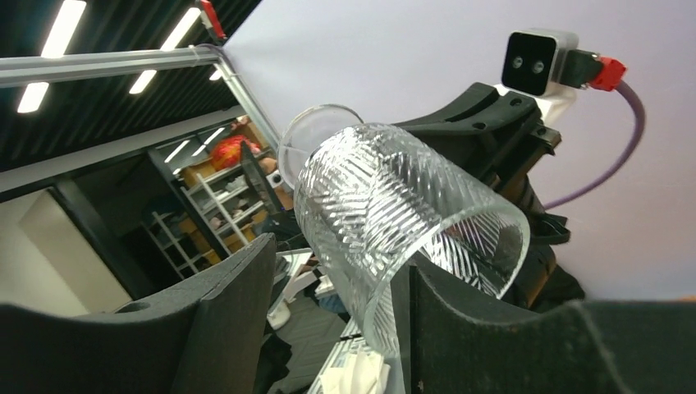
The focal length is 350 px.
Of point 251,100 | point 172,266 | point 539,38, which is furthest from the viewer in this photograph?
point 172,266

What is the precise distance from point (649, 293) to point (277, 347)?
222.0 centimetres

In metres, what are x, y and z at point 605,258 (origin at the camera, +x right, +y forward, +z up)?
(0.525, 0.704, -0.127)

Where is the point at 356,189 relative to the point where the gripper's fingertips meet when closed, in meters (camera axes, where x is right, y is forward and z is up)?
(0.010, -0.033, 0.021)

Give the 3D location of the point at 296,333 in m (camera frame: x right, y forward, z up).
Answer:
(-0.426, 3.136, -1.234)

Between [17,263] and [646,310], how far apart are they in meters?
4.79

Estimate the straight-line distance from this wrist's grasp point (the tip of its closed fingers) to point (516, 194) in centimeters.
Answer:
16.9

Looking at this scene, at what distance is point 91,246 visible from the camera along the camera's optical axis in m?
3.81

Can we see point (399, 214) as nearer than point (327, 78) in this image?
Yes

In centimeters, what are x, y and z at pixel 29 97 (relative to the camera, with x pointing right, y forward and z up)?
(-230.4, 255.6, 71.4)

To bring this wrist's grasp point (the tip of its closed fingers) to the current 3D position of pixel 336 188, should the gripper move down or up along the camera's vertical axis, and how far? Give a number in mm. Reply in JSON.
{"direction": "up", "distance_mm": 22}

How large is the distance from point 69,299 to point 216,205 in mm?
1773

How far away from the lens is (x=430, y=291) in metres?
0.08

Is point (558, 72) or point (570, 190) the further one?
point (570, 190)

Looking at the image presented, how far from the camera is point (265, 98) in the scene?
0.89 metres

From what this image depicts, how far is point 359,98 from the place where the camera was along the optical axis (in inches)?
31.04

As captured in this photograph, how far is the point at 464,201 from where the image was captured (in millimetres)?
101

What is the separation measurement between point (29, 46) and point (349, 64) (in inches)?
94.47

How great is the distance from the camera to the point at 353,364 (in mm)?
948

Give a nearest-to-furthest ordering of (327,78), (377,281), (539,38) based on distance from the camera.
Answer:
(377,281) → (539,38) → (327,78)

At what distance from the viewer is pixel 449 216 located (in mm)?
98

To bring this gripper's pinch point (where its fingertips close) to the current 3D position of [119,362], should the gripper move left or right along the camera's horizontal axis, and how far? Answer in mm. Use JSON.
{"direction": "left", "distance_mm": 26}

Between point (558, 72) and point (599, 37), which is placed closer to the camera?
point (558, 72)

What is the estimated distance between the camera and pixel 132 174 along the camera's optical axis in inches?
170.78

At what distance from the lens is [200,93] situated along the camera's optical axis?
4337mm

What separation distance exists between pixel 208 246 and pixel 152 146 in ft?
4.62

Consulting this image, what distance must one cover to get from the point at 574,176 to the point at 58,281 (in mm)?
4672
